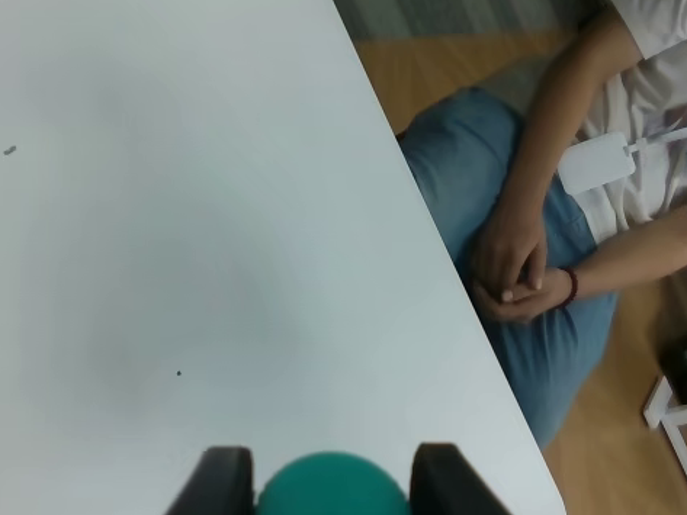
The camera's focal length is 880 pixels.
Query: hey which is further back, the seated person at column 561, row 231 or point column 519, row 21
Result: point column 519, row 21
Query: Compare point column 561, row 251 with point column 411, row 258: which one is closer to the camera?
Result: point column 411, row 258
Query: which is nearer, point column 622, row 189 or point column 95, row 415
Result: point column 95, row 415
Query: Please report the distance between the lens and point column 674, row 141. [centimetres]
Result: 112.2
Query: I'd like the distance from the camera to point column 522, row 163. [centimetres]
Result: 105.2
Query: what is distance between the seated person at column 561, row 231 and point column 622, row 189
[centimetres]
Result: 10.2
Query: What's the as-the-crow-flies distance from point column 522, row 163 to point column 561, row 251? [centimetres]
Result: 13.1
